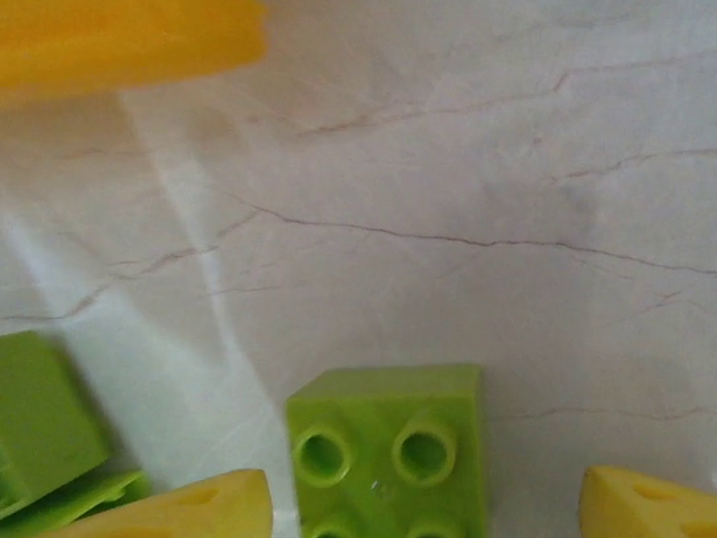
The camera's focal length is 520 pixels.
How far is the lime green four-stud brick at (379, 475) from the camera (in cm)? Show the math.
Real span: about 3.1 cm
Edge pixels: (293, 480), (484, 471)
Span in pixels = sqrt((484 - 293)^2 + (480 - 471)^2) = 191 px
Distance from the camera = focal length * real span / span in pixels = 520 * 3.1 / 191 = 8.4 cm
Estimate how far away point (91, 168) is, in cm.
10.7
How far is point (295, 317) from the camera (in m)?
0.103
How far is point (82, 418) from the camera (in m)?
0.107
